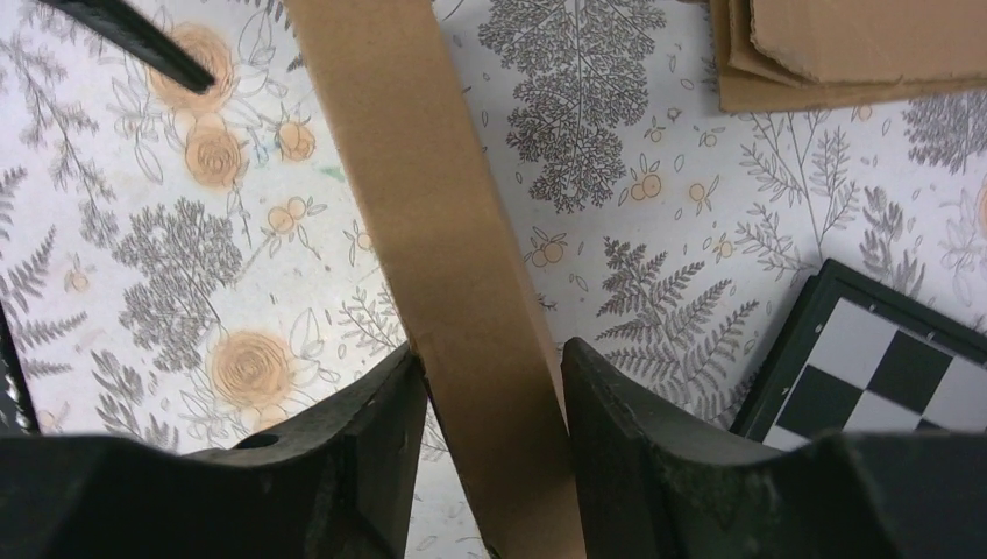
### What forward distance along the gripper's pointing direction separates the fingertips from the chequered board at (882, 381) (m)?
Approx. 0.044 m.

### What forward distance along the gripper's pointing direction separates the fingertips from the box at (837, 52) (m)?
Approx. 0.138 m.

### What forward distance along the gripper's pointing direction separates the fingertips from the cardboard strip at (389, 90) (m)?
Approx. 0.023 m.

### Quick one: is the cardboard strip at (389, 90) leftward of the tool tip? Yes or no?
yes

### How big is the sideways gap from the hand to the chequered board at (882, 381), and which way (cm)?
19.7 cm to the right, approximately.

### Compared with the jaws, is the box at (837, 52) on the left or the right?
Right, as far as I can tell.

